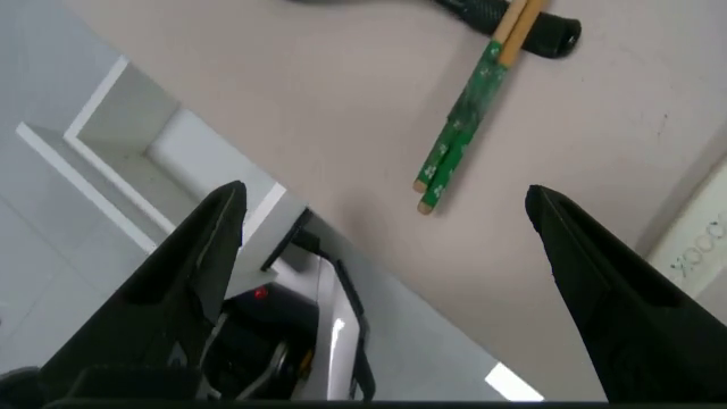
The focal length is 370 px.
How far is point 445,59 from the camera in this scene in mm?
217

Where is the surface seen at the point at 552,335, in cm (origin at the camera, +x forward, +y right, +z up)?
(19.6, 10.1, -7.0)

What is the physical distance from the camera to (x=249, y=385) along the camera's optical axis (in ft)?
2.629

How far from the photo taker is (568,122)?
0.684 ft

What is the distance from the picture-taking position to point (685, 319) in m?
0.074

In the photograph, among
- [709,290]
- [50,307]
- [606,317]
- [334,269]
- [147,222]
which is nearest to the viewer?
[606,317]

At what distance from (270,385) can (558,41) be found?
824 mm

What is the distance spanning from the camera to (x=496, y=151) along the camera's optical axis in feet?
0.687

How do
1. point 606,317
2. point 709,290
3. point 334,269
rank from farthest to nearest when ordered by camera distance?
point 334,269, point 709,290, point 606,317

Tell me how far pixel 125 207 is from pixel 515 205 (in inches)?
20.64

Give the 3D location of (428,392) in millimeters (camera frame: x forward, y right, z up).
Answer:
(928, 169, -473)

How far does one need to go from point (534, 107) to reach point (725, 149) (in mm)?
98

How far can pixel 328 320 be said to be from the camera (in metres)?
0.751

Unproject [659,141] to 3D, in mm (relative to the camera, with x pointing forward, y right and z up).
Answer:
(203, 164, 34)

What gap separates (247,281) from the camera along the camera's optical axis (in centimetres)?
61.7

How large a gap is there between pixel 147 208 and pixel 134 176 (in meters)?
0.063

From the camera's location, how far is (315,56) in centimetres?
22.4

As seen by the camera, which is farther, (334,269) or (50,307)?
(50,307)

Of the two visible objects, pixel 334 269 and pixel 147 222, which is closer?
pixel 147 222

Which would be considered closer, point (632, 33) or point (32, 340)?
point (632, 33)

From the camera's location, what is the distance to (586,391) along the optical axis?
19.2cm

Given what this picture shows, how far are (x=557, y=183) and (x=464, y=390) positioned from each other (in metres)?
0.870

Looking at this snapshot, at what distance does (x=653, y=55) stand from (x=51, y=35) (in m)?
1.564
